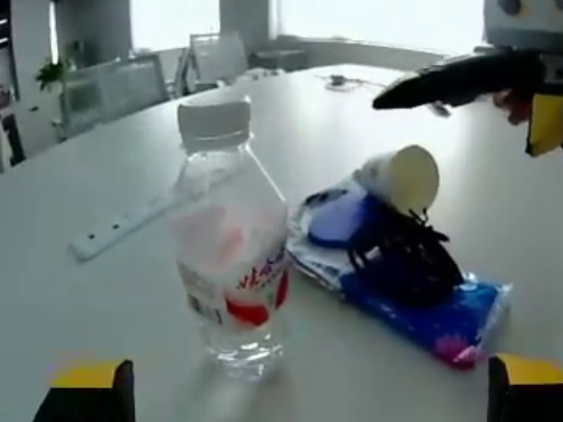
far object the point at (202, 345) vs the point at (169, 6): The point at (169, 6).
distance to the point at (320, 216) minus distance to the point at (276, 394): 16 centimeters.
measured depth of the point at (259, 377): 21 centimeters.
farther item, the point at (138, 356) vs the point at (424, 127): The point at (424, 127).
